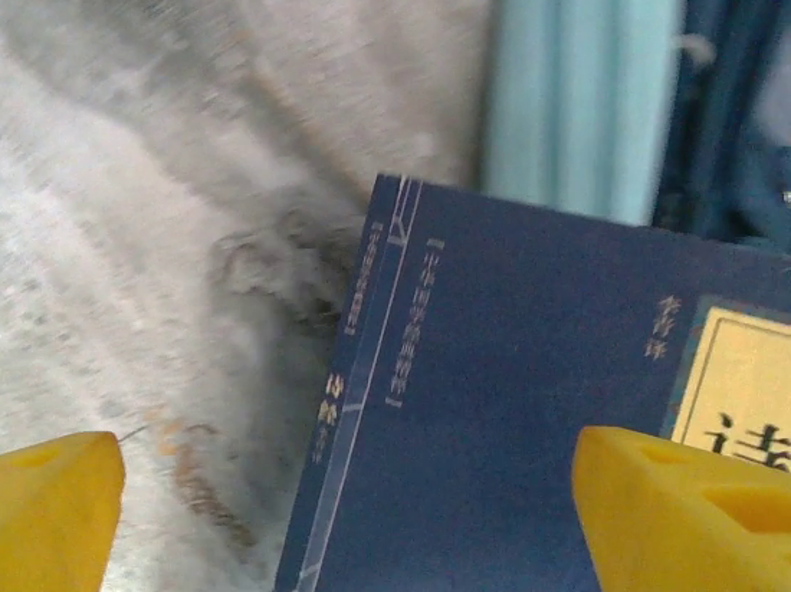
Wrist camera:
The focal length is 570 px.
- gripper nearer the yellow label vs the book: The book.
